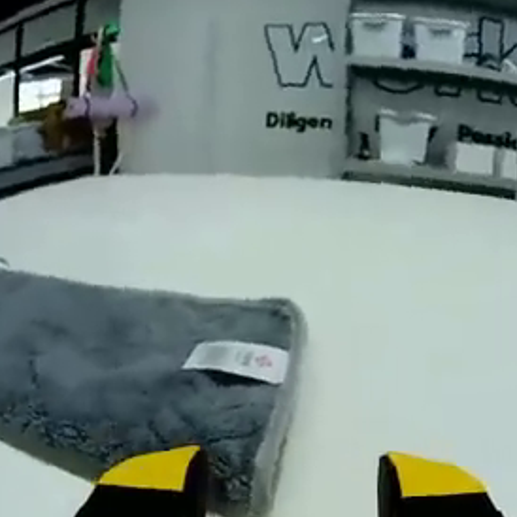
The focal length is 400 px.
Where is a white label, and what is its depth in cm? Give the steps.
Pixel: (250, 359)
Edge pixels: (193, 351), (285, 367)
Apparent size = √((285 - 193)² + (367 - 351)²) = 93 px
Actual size ≈ 5.2 cm
Distance = focal length × actual size / apparent size = 400 × 5.2 / 93 = 22.4 cm
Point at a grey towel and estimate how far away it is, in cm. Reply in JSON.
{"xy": [61, 366], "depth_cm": 20.1}
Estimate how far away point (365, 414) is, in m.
0.19
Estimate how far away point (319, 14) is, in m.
2.21
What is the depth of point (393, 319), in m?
0.29
